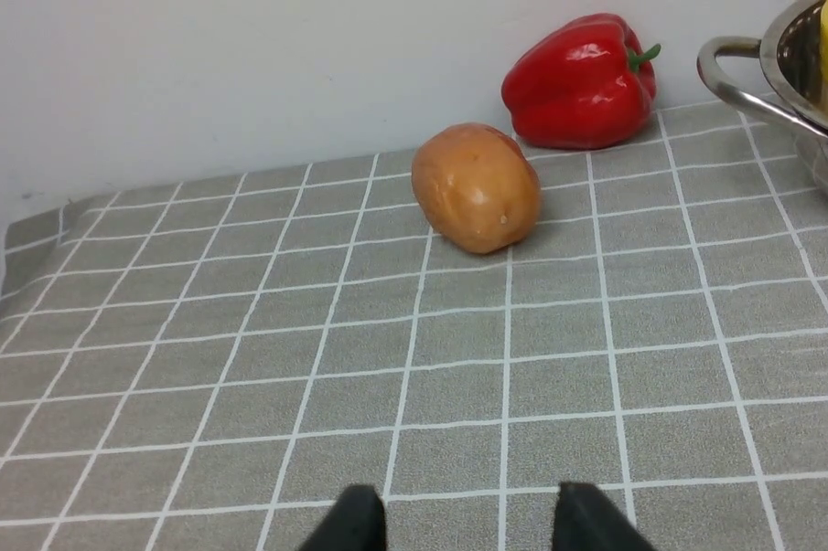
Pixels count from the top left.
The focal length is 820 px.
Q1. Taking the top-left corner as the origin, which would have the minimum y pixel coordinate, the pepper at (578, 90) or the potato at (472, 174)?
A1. The pepper

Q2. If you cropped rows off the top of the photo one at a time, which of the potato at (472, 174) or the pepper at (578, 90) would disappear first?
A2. The pepper

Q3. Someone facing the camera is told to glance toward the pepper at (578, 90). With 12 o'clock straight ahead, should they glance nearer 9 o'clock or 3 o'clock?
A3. 9 o'clock

